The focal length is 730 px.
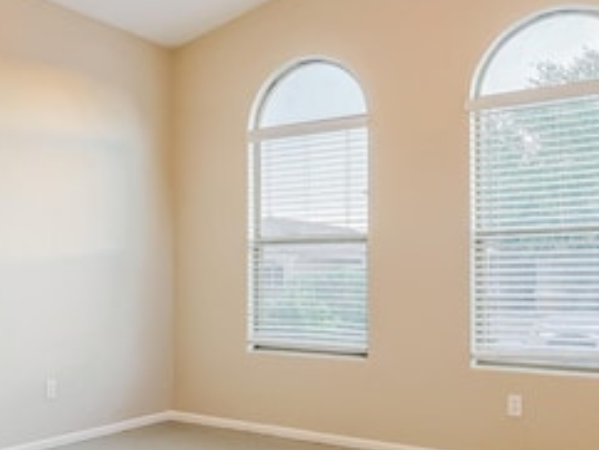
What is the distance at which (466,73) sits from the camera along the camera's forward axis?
4669mm

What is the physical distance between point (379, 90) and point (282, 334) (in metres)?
1.83

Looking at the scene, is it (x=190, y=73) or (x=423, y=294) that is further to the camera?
(x=190, y=73)

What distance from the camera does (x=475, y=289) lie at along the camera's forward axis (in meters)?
4.56

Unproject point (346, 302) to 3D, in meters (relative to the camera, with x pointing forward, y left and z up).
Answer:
(5.11, -0.31, -0.55)

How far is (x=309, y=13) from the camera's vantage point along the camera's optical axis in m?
5.34

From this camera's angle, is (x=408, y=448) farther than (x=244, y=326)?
No

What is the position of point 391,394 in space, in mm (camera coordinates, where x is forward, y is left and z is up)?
(4758, -586, -1114)

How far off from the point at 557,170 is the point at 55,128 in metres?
3.18

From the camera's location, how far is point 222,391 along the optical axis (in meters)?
5.52

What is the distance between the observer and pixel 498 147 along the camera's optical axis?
4.61 m

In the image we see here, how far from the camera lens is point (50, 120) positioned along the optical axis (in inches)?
193

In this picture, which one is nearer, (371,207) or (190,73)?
(371,207)

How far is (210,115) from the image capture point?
226 inches

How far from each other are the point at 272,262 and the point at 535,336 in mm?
1960

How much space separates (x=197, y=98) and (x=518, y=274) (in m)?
2.80

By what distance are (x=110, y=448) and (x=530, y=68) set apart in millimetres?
3536

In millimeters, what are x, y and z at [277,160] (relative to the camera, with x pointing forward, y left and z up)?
(5522, 186, 458)

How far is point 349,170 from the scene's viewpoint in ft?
17.0

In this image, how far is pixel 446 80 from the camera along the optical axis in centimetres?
474

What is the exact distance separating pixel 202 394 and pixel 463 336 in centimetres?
216
